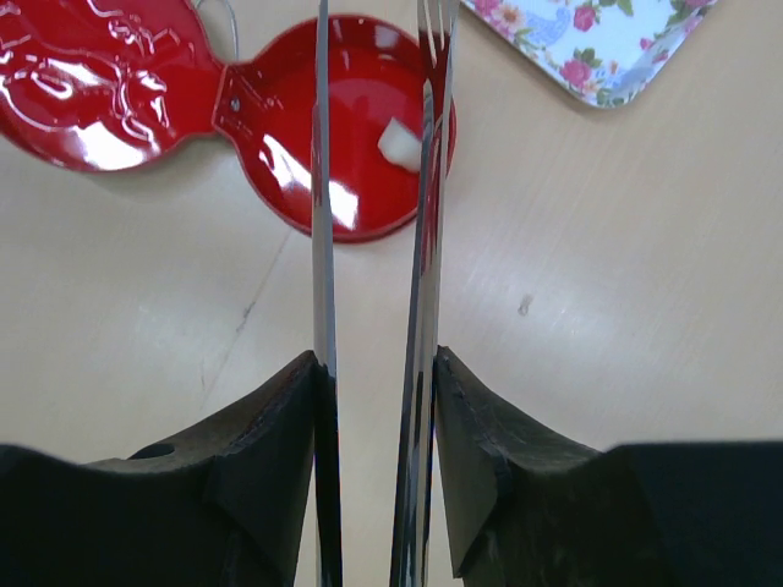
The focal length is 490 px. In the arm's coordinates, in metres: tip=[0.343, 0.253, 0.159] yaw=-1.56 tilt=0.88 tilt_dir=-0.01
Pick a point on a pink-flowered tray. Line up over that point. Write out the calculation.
Pink-flowered tray: pixel (602, 48)
Spot straight below the gripper: (380, 332)
Offset right in the image: about 0.124 m
Offset up in the image: about 0.157 m
Image right, in the arm's axes = (cos(yaw), sin(yaw)) = (cos(-1.56), sin(-1.56)) = (0.011, -1.000)
Image up, in the arm's axes = (-sin(yaw), cos(yaw)) = (1.000, 0.011)
Move = offset right * image right + offset up * image up = 0.124 * (0.011, -1.000) + 0.157 * (1.000, 0.011) = (0.158, -0.122) m
Target = tip + move = (0.343, 0.253) + (0.158, -0.122) = (0.501, 0.131) m
Length of the move = sqrt(0.158^2 + (-0.122)^2) = 0.200 m
Already lined up (within 0.02 m)? 0.200 >= 0.02, so no
